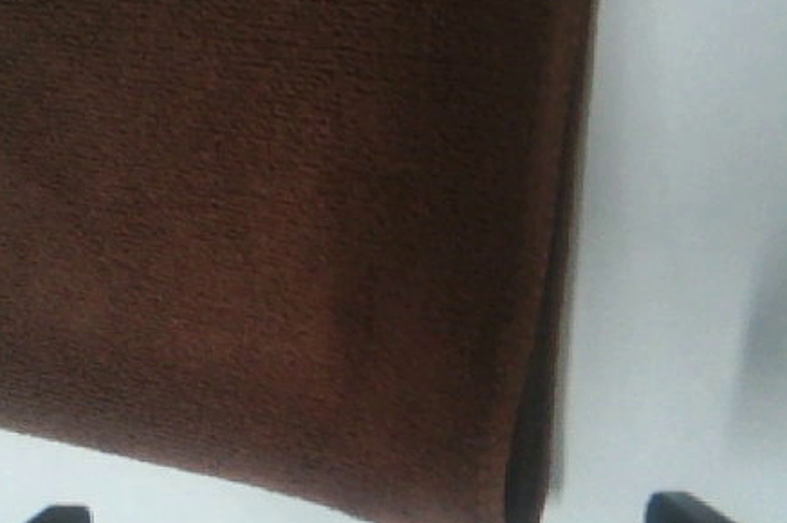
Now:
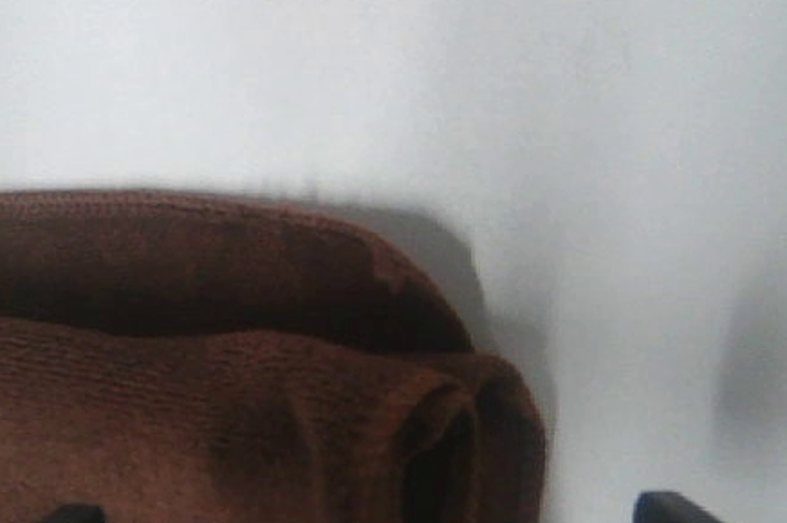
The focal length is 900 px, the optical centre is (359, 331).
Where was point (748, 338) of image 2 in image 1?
[747, 296]
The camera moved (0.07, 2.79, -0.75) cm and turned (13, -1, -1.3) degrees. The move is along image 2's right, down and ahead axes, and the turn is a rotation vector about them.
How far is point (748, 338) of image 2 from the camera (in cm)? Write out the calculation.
Same point in image 1: (747, 296)
Lens distortion: small
Corrected for the turn = (747, 296) rotated by (-13, 1, 1.3) degrees = (772, 512)
Parallax in y = 512 − 338 = 174 px
Pixels from centre = 512 − 331 = 181 px
Depth = (focal length × move down − pixels from centre × move ahead) / parallax = (900 × 2.79 − 181 × (-0.75)) / 174 = (2511 − (-135.75)) / 174 = 2646.75 / 174 = 15.2 cm
